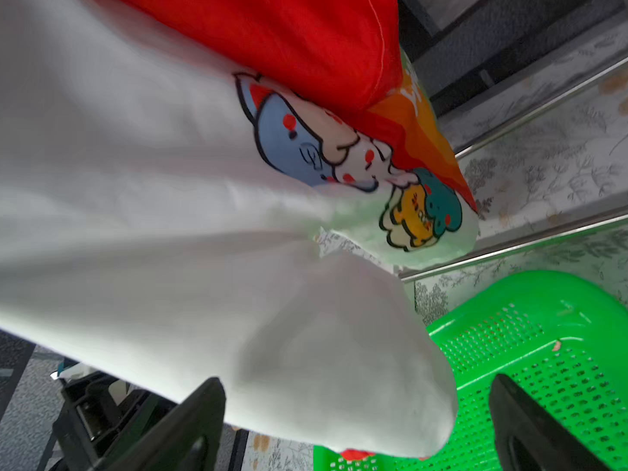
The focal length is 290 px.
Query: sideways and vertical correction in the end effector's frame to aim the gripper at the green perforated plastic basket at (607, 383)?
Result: 22.3 cm to the right, 14.2 cm down
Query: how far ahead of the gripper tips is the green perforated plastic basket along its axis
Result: 11.1 cm
